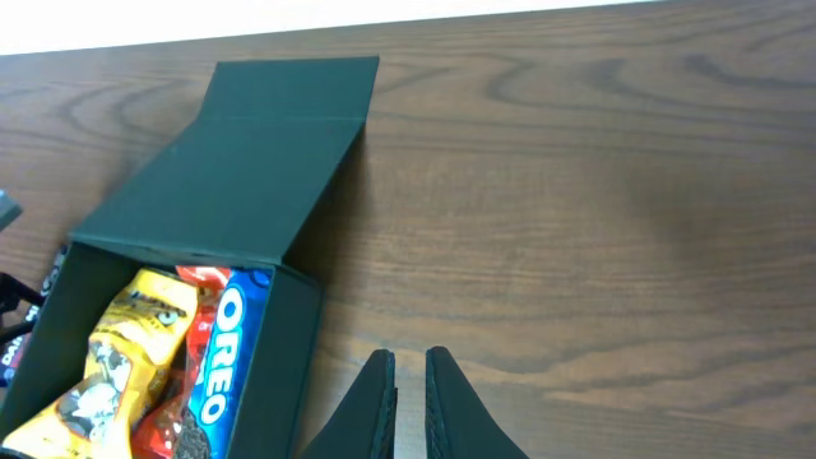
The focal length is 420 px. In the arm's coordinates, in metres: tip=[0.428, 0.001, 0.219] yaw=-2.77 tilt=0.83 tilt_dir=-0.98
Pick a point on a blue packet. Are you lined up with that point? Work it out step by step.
Blue packet: pixel (208, 421)
Spot straight below the gripper: (478, 387)
Offset right in the image ≈ -0.164 m
Offset up in the image ≈ -0.021 m
Image right, in the arm's axes = (cos(yaw), sin(yaw)) = (cos(-2.77), sin(-2.77)) = (-0.932, -0.363)
Image up, in the arm's axes = (-sin(yaw), cos(yaw)) = (0.363, -0.932)
Move = offset right * image right + offset up * image up = -0.164 * (-0.932, -0.363) + (-0.021) * (0.363, -0.932) = (0.145, 0.079) m
Goal = tip + move = (0.428, 0.001) + (0.145, 0.079) = (0.573, 0.080) m
Distance to move = sqrt(0.145^2 + 0.079^2) = 0.165 m
Lined up (within 0.02 m)? 0.165 >= 0.02, so no
